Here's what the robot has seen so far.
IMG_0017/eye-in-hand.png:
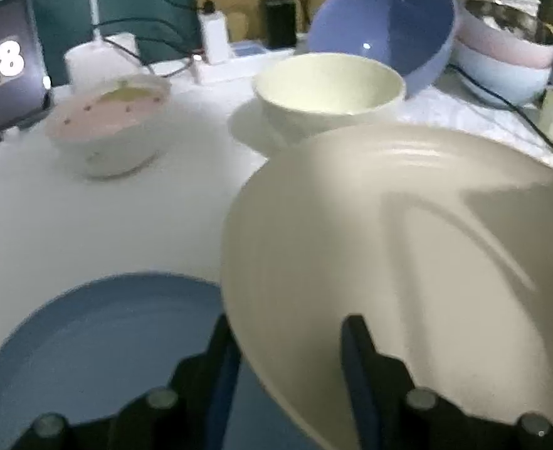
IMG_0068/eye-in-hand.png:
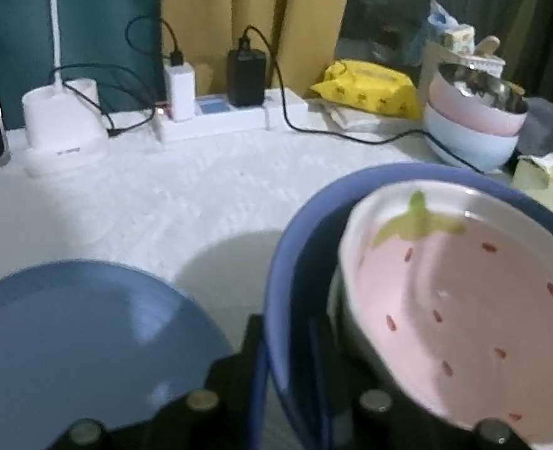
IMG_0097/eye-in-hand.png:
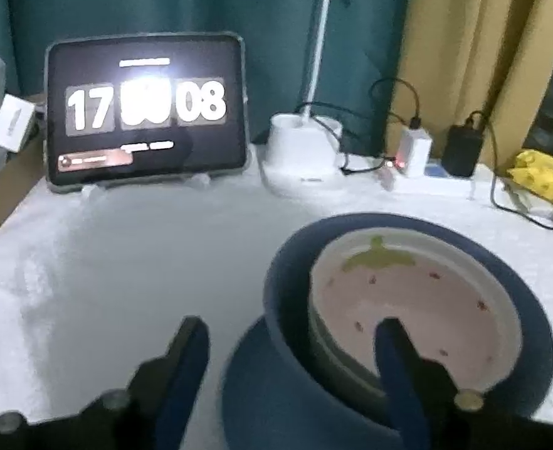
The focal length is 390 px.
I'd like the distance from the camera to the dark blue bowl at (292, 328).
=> Approx. 0.177 m
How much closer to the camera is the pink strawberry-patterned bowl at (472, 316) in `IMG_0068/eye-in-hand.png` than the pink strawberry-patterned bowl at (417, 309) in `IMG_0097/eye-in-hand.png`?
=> 0.076 m
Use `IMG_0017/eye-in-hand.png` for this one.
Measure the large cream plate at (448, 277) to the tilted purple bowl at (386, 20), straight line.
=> Approx. 0.364 m
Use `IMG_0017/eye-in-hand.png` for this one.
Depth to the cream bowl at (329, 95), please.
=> Approx. 0.336 m
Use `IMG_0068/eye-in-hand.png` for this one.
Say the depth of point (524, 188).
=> Approx. 0.347 m
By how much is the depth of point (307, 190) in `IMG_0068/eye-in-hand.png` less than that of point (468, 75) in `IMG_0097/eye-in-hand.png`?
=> 0.110 m
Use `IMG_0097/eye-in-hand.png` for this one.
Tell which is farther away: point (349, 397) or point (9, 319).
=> Point (9, 319)
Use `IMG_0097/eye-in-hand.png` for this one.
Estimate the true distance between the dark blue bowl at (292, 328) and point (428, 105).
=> Approx. 0.437 m
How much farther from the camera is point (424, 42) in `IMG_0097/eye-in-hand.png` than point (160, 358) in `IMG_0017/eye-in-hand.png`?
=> 0.253 m
